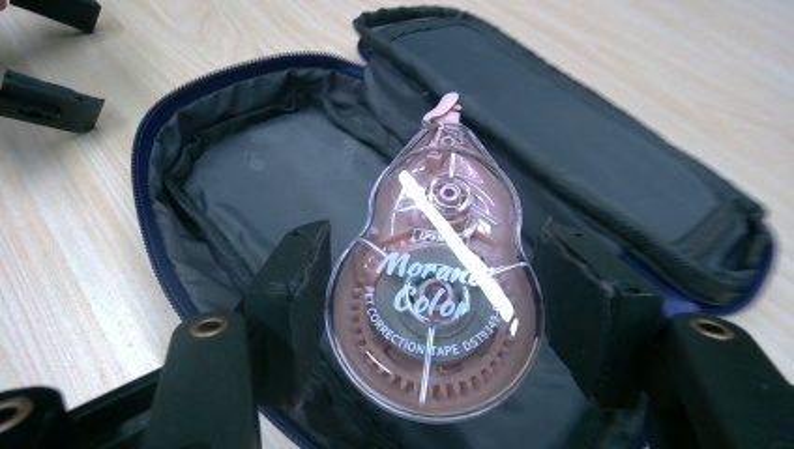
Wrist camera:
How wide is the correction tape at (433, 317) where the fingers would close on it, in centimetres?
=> 4.1 centimetres or so.
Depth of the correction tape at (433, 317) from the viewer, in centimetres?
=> 7.8 centimetres.
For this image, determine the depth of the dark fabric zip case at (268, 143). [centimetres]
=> It's 21.0 centimetres away.
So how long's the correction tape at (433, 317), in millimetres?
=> About 57 millimetres.
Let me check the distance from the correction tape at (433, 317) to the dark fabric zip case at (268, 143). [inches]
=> About 6.4 inches.
